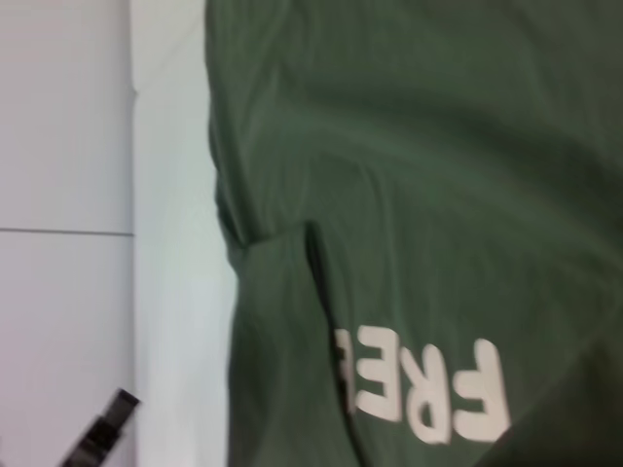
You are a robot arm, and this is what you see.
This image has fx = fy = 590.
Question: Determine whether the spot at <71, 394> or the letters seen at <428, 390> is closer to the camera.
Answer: The letters seen at <428, 390>.

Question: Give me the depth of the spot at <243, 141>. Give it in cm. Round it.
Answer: The depth is 52 cm.

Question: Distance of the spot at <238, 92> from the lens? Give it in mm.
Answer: Roughly 526 mm from the viewpoint.

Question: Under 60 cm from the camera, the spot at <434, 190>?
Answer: Yes.

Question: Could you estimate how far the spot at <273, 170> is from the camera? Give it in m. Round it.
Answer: The camera is 0.46 m from the spot at <273, 170>.

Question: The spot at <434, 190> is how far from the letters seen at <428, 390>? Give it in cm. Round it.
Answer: Just about 11 cm.

